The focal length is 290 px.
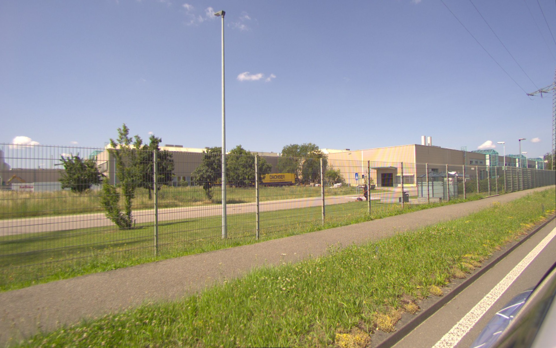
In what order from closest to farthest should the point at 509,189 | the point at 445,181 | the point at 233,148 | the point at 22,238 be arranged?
the point at 22,238
the point at 445,181
the point at 509,189
the point at 233,148

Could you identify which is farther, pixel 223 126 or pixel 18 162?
pixel 223 126

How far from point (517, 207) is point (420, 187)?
3.41 meters

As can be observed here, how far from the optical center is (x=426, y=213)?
1069cm

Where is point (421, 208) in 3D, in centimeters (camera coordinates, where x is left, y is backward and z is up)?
(-606, -1183, -152)

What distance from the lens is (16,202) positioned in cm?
2259

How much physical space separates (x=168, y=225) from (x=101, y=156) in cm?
896

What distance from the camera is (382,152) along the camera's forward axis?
78.0 m

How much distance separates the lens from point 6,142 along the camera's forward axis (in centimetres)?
429

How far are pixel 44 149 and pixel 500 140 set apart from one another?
5964 cm

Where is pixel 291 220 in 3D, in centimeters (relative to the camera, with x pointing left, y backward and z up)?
(-85, -1434, -238)

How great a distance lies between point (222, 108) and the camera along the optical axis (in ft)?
32.4

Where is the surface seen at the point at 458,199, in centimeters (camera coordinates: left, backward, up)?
(-982, -1534, -149)

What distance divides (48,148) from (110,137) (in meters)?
8.83

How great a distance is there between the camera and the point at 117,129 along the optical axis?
13.5 m

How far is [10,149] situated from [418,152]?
256 feet

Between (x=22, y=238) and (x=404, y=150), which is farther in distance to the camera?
(x=404, y=150)

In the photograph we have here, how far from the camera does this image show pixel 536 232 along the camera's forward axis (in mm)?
7128

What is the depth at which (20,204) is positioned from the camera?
22.4 m

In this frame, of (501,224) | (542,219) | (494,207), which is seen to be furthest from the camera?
(494,207)

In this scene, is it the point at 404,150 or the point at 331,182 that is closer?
the point at 331,182

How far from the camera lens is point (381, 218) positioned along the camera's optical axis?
9535 millimetres

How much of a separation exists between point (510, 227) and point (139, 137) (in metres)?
14.1
